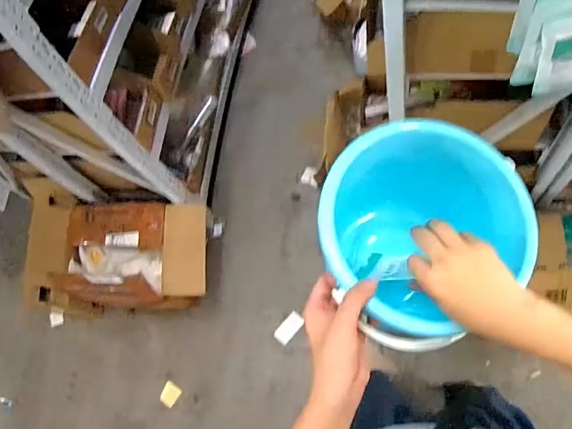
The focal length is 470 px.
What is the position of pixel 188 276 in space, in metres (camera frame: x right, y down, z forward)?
(-0.287, 0.181, 1.324)

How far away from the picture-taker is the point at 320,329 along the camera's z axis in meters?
0.399

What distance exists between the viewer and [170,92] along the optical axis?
1.274 metres

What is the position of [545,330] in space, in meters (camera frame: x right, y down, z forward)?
(0.195, 0.098, 0.315)

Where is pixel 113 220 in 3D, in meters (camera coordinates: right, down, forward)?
(-0.601, 0.035, 1.532)

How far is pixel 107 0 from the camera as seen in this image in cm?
93.3

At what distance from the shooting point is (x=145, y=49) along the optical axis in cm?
120.2

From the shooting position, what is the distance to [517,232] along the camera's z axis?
42.0 cm

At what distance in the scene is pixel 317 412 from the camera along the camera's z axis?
1.214 ft

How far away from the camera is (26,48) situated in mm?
708

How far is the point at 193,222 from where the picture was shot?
4.456 ft

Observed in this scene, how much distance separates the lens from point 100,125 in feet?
3.224
